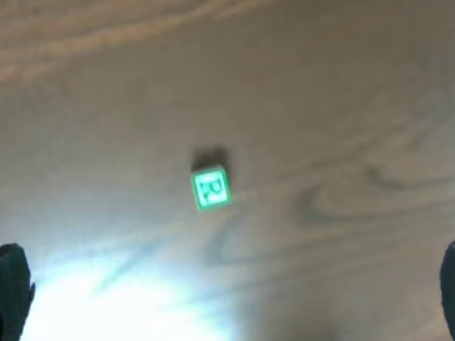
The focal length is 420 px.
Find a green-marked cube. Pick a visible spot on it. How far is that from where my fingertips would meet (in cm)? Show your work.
Where the fingertips would meet: pixel (227, 275), depth ≈ 9.5 cm
Green-marked cube: pixel (210, 182), depth ≈ 36.7 cm
Ahead = object depth - fingertip depth = 36.7 - 9.5 = 27.2 cm
Right of the fingertips ≈ -1.5 cm
Down from the fingertips ≈ 1.9 cm
Straight-line distance = √(ahead² + right² + down²) = √(27.2² + (-1.5)² + 1.9²) = 27.3 cm
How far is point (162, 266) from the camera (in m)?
0.392
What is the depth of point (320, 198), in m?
0.408
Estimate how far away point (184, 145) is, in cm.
39.5
